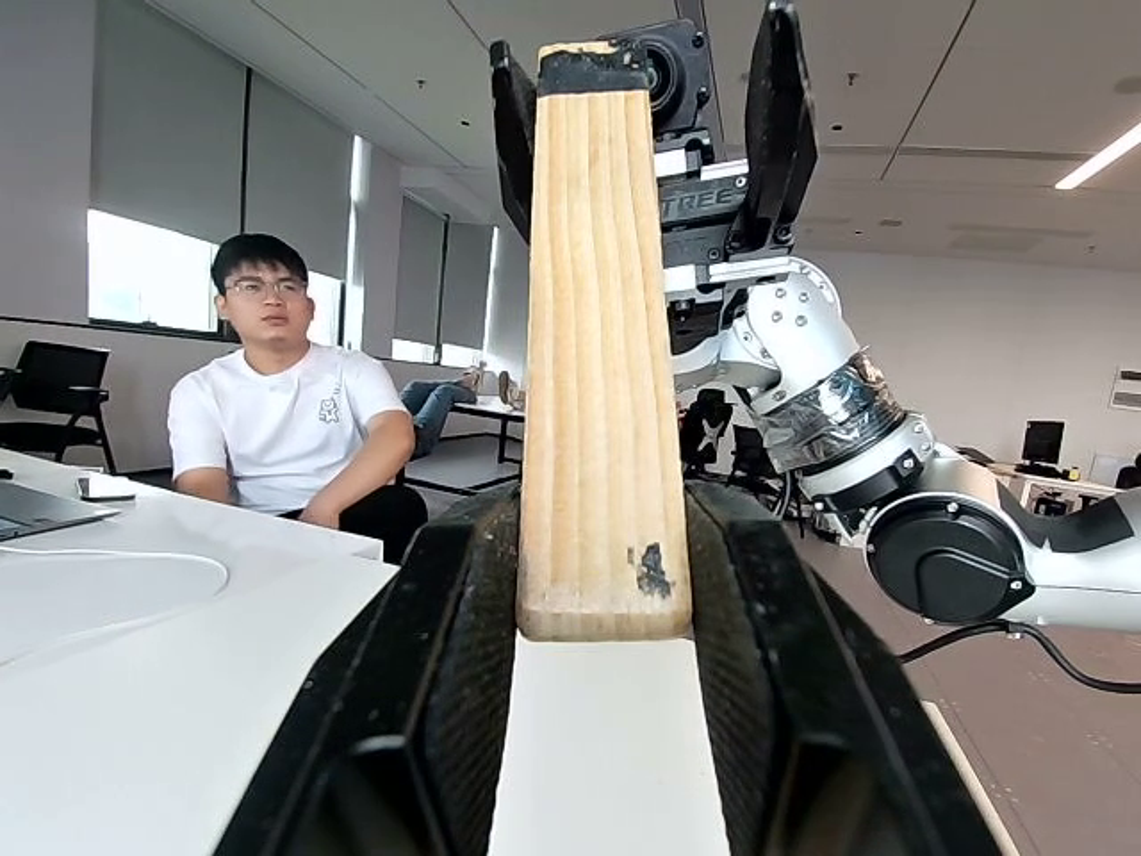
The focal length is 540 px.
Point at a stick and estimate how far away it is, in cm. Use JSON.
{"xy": [603, 562], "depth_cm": 8.7}
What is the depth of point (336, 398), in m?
1.182
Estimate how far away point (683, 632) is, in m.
0.083
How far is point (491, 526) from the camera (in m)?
0.076
